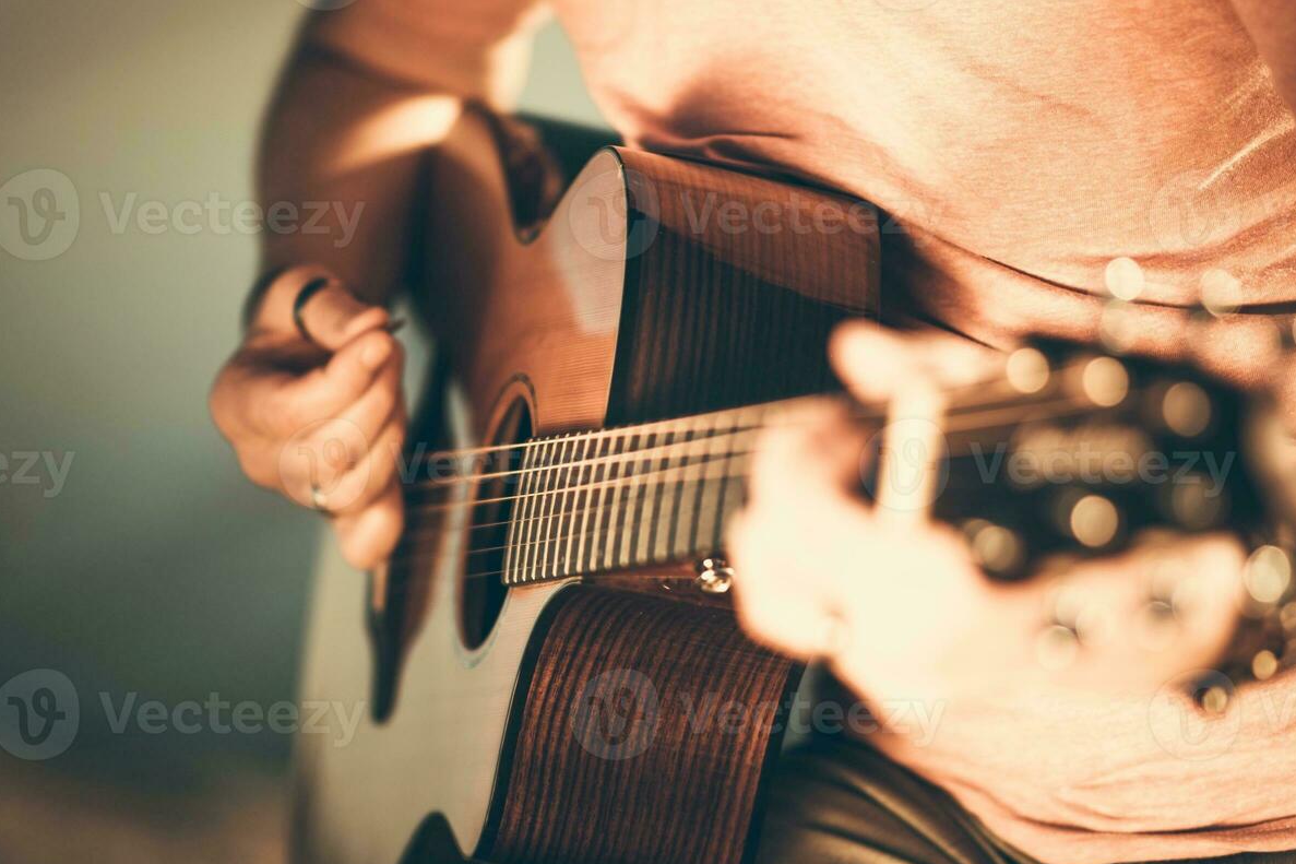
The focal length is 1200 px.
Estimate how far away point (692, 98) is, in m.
0.713
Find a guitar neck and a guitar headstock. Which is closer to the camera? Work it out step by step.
Guitar neck: pixel (631, 494), depth ≈ 56.2 cm
Guitar headstock: pixel (1095, 459), depth ≈ 36.2 cm
Compare the depths: 36.2 < 56.2
Closer: guitar headstock
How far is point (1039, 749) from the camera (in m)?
0.619
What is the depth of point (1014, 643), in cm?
37.8
